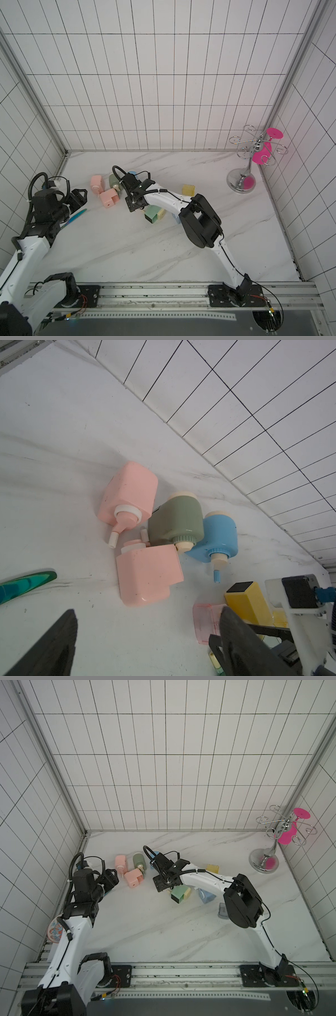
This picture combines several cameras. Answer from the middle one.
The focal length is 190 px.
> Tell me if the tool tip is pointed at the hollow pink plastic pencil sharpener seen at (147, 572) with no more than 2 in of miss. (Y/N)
N
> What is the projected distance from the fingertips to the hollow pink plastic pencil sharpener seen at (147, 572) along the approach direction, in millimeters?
Roughly 112 mm
